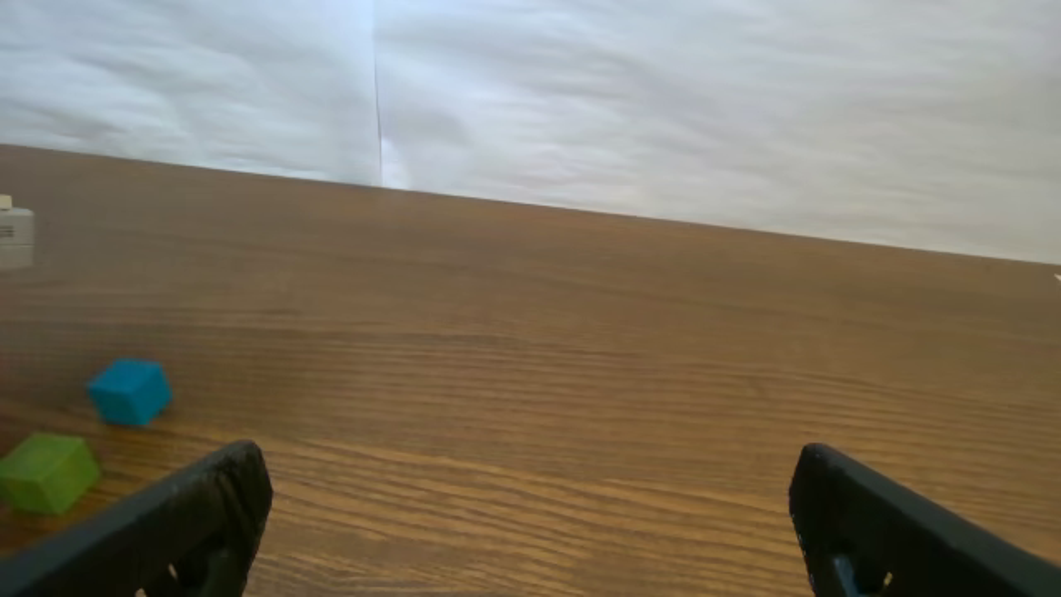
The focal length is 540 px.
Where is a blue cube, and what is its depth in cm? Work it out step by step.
Position in the image: (128, 392)
Edge pixels: (115, 361), (146, 423)
Span in pixels = sqrt((146 - 115)^2 + (423 - 361)^2) = 69 px
Actual span: about 4.2 cm
Distance from the camera = focal length * actual span / span in pixels = 540 * 4.2 / 69 = 32.9 cm
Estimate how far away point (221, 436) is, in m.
0.315
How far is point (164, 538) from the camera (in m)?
0.074
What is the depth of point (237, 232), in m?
0.526
